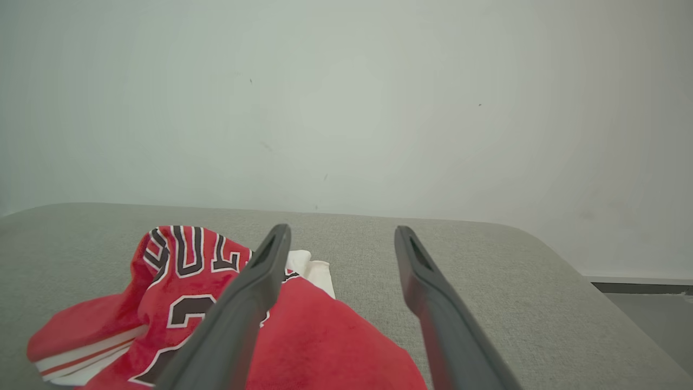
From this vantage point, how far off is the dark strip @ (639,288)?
Roughly 0.821 meters
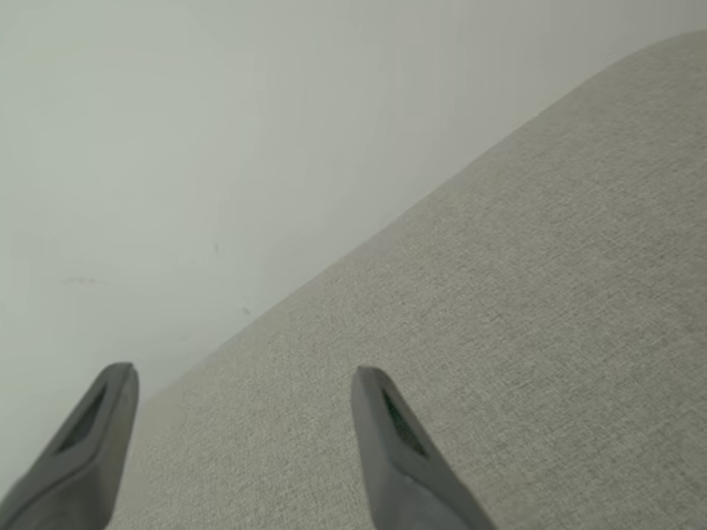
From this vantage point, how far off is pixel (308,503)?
Roughly 0.245 meters
